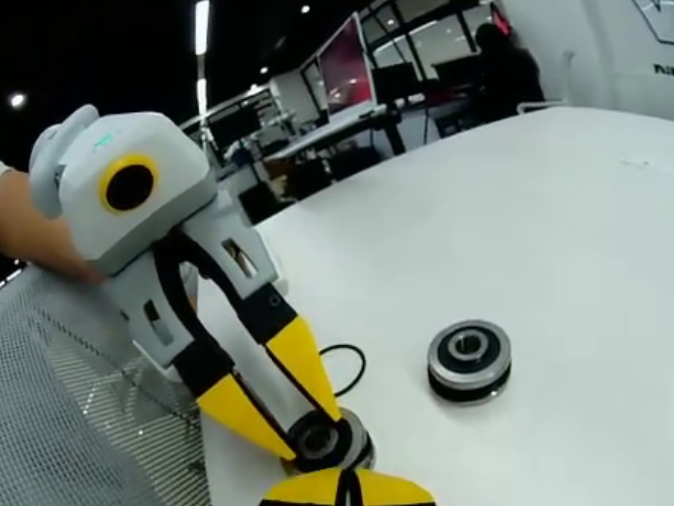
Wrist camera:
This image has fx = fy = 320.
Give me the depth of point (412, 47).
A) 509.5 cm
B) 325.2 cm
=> B
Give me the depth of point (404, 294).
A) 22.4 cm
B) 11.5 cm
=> A
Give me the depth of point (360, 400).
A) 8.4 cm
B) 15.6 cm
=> B
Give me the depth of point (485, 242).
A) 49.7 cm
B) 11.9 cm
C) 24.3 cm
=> C
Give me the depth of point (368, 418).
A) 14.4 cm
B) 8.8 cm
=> A
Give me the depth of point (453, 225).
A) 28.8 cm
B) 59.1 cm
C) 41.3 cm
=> A
